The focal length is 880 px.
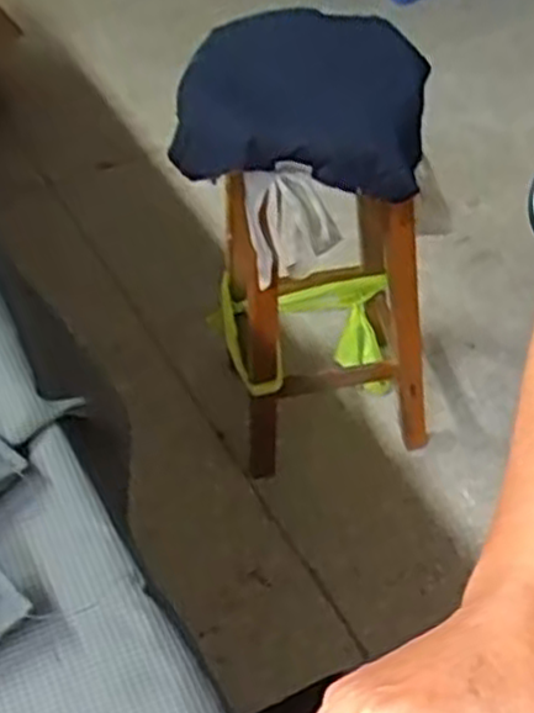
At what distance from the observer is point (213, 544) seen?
52.81 inches

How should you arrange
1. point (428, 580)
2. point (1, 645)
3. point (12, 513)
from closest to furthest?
point (1, 645), point (12, 513), point (428, 580)

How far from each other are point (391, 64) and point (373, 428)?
25.33 inches

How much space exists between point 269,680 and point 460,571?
0.325 meters

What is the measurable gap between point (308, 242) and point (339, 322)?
45.1cm

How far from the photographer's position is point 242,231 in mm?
1279

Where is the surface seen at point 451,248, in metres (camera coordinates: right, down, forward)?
(0.367, -0.208, 1.753)

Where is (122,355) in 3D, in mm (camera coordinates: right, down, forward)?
(-235, 6, 1525)

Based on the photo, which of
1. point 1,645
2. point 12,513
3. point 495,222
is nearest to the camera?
point 1,645

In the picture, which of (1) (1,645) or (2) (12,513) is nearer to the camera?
(1) (1,645)

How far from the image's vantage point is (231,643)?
4.088ft

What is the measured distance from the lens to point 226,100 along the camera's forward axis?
1.027 m

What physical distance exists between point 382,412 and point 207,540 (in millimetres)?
388

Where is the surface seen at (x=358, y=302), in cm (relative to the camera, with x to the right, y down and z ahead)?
(15.2, -8.4, 146.1)

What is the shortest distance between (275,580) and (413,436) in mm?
327

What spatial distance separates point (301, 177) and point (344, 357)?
1.753ft

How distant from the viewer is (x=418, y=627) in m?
1.207

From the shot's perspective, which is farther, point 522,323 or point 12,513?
point 522,323

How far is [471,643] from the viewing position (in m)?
0.240

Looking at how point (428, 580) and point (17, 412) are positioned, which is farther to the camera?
point (428, 580)

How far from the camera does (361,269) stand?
1.438 m

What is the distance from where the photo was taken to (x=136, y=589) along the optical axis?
41.2cm

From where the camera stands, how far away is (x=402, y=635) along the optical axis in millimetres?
1212
